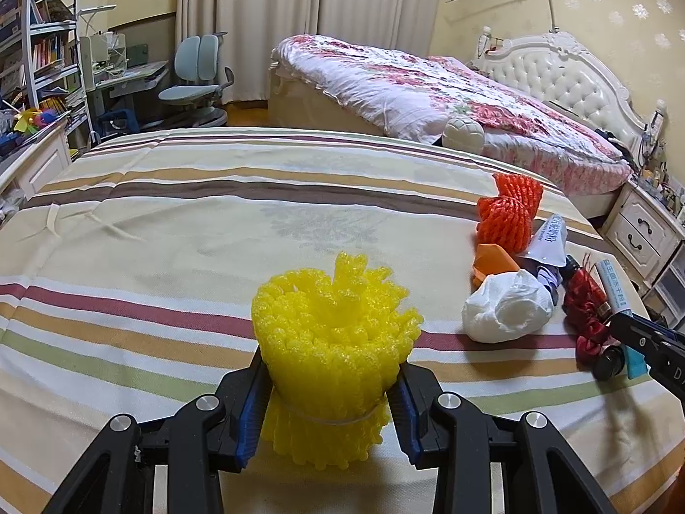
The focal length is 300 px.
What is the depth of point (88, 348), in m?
0.128
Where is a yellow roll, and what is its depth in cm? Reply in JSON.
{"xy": [335, 342], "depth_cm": 8.8}
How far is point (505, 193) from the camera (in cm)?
20.6
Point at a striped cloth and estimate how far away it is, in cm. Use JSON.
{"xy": [110, 297], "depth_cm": 15.6}
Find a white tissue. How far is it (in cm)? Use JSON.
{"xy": [510, 307], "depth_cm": 13.5}
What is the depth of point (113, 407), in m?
0.110
